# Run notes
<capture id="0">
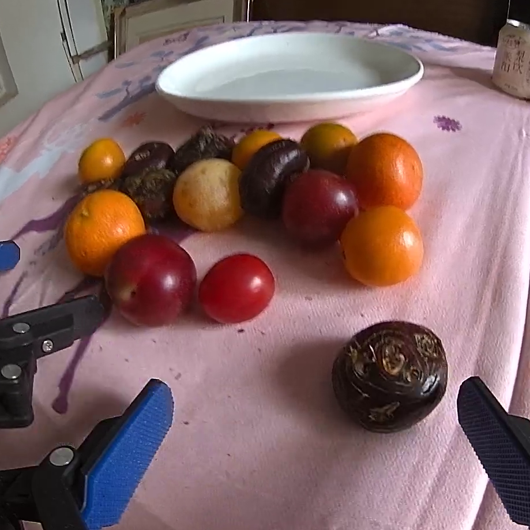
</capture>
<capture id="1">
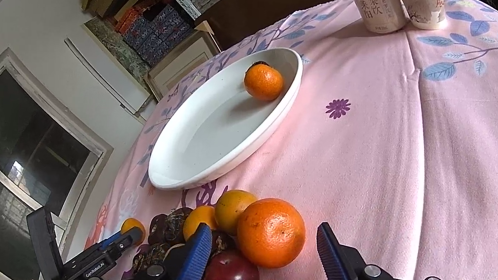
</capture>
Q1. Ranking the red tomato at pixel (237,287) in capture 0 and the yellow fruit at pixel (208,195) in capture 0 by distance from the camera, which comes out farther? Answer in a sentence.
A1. The yellow fruit is deeper.

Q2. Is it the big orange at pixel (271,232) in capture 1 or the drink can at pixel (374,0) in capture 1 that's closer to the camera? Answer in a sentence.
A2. Pretty sure it's the big orange.

